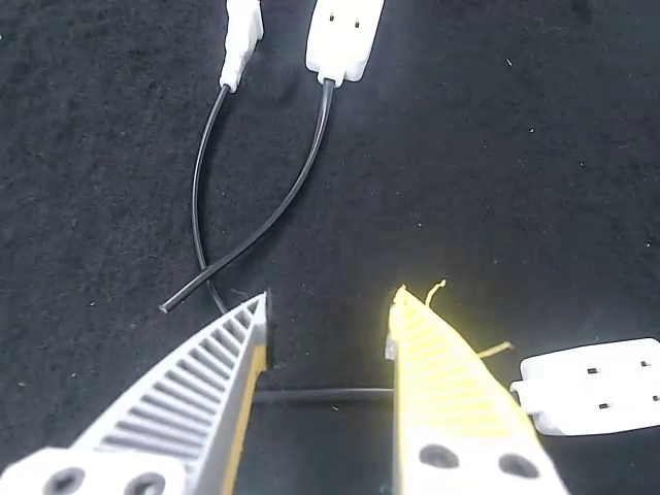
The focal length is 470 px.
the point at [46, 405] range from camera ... 16.7 cm
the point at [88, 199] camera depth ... 20.2 cm
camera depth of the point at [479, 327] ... 19.1 cm
